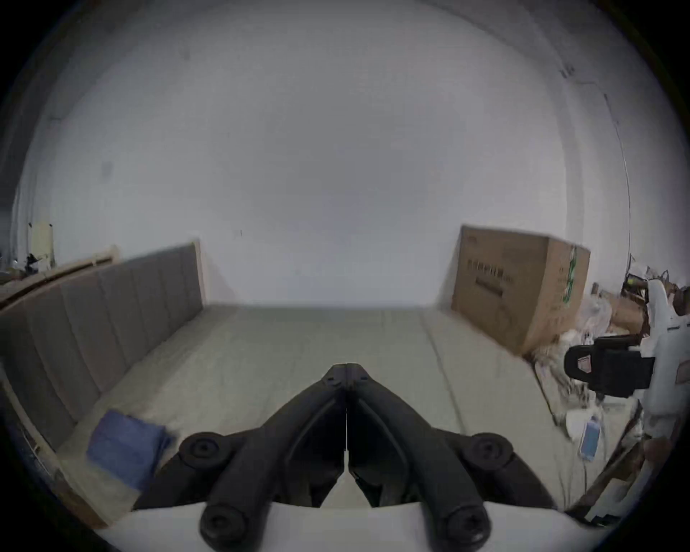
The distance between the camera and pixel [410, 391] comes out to 0.506 meters.
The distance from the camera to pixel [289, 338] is 0.765 meters.
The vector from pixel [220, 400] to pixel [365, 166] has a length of 1.123 meters.
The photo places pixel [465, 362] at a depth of 0.617 meters.
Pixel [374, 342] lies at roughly 0.766 meters from the camera.
